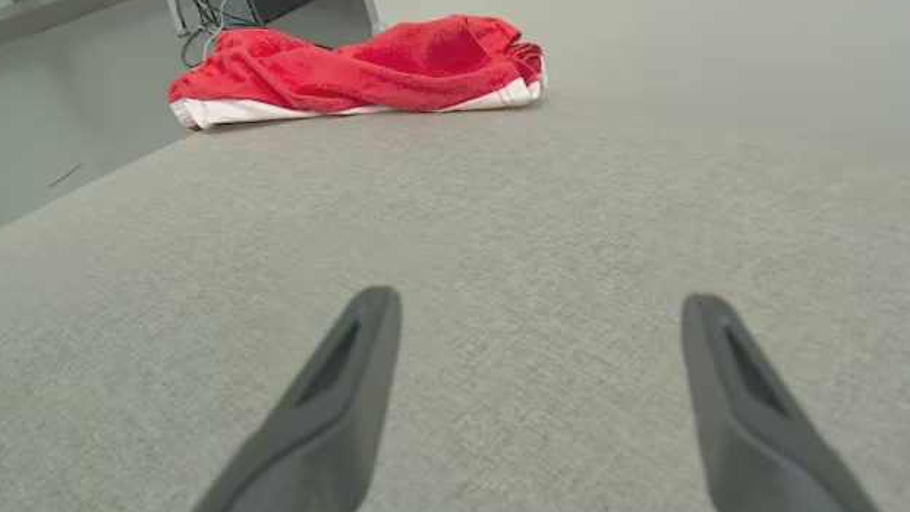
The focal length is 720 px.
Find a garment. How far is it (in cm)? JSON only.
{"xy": [358, 71], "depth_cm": 45.2}
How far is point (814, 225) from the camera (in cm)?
28.7
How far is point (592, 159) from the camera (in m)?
0.36
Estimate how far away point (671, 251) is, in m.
0.28
